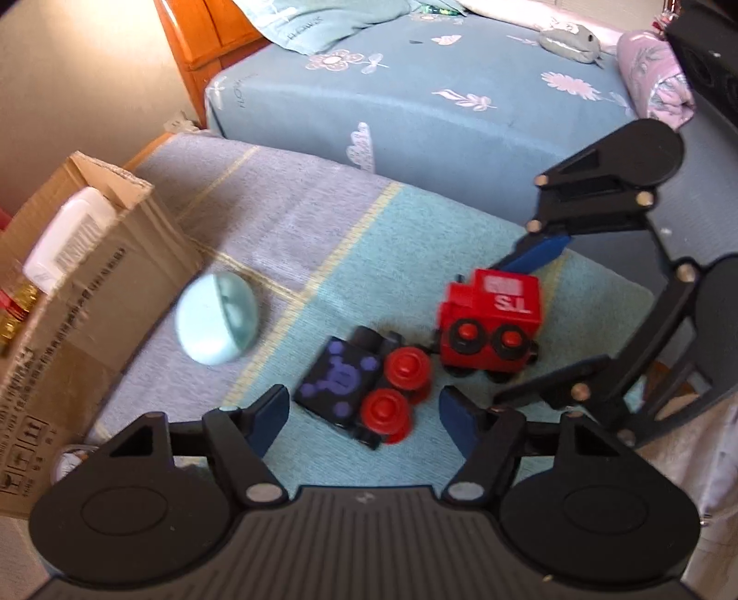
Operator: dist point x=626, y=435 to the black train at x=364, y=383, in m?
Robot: roughly 0.11 metres
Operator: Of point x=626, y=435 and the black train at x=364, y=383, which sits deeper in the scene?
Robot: the black train at x=364, y=383
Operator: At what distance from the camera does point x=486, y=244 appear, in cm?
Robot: roughly 21 centimetres
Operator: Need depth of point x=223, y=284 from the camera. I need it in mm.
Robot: roughly 189 millimetres
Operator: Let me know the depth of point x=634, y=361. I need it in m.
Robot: roughly 0.09 metres
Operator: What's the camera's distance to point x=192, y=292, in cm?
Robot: roughly 19 centimetres
